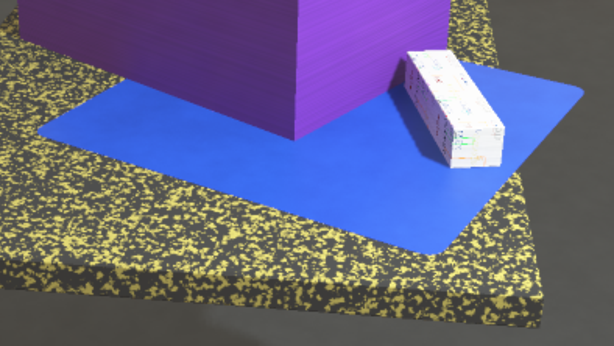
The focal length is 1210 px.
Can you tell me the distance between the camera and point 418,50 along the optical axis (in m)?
1.237

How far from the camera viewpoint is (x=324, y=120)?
3.728 ft

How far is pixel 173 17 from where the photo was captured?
1145mm

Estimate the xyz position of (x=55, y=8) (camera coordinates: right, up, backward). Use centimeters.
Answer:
(-26.3, 17.1, -125.0)

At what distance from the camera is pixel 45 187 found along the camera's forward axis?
1013 millimetres

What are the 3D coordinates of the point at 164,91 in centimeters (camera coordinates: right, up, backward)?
(-14.0, 8.0, -119.0)

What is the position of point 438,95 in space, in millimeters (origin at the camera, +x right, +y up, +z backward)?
(120, 70, -1109)

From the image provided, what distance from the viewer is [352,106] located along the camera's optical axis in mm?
1169

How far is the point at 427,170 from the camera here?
106.4 centimetres

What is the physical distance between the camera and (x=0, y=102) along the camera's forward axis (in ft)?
3.808

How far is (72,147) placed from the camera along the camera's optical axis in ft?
3.547

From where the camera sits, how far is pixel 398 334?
6.958 ft
